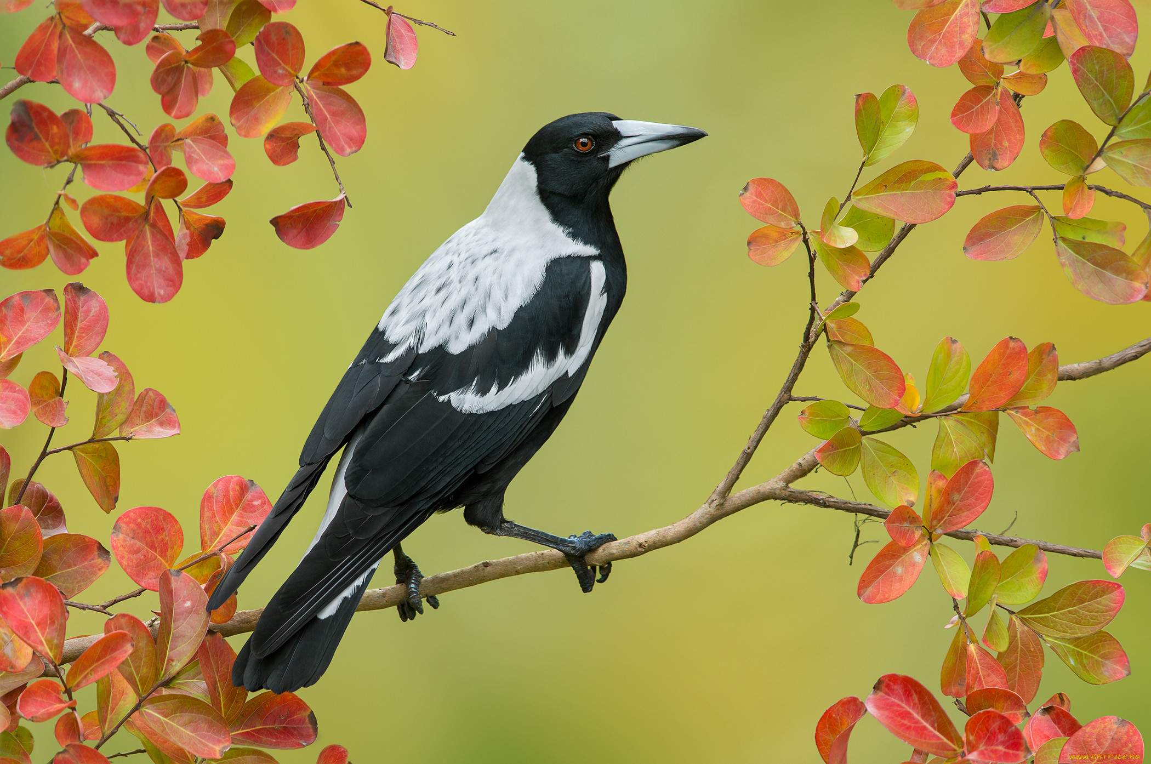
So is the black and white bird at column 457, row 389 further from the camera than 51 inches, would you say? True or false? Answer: False
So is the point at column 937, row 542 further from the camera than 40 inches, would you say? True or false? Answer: False
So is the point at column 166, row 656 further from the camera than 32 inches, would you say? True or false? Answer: False
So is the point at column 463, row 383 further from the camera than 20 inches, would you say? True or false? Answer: True
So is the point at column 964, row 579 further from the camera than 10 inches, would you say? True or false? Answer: True
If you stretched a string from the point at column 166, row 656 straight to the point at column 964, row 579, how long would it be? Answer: About 30.0 centimeters, straight-line.
